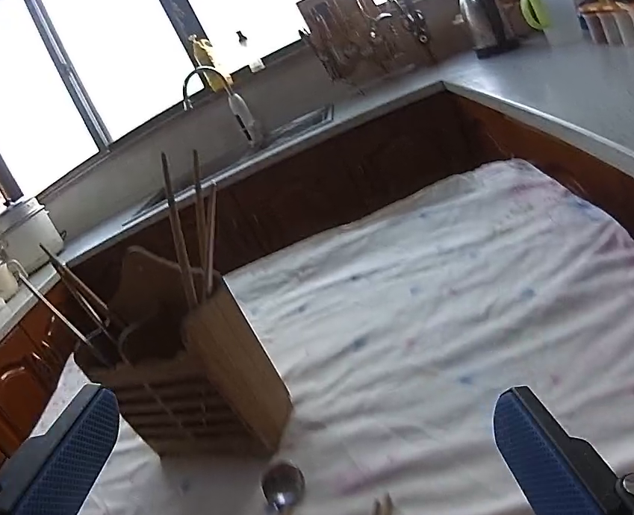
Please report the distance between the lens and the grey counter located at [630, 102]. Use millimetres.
491 mm
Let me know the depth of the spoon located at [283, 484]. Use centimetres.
31 cm
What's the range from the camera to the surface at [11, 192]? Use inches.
84 in
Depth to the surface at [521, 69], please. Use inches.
36 in
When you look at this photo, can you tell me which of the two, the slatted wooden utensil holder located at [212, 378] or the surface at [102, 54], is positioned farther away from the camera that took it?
The surface at [102, 54]
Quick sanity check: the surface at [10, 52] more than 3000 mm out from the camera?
No
